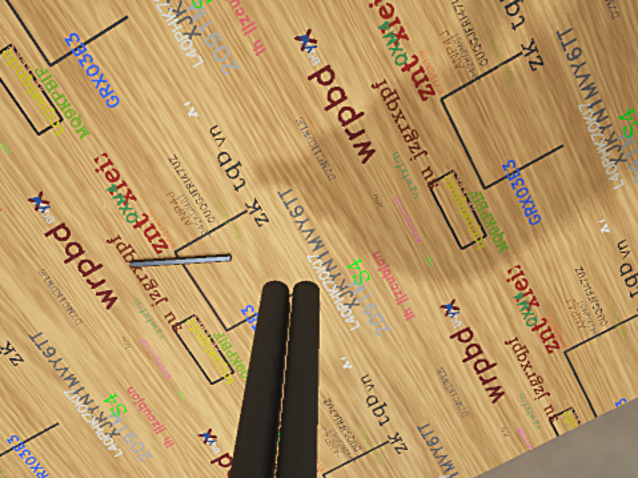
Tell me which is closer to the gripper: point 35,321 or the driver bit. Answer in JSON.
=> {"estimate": "driver bit"}
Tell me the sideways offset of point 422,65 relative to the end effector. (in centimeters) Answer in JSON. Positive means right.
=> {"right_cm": 5.6}
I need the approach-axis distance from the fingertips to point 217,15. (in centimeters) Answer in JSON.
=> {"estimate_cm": 12.7}
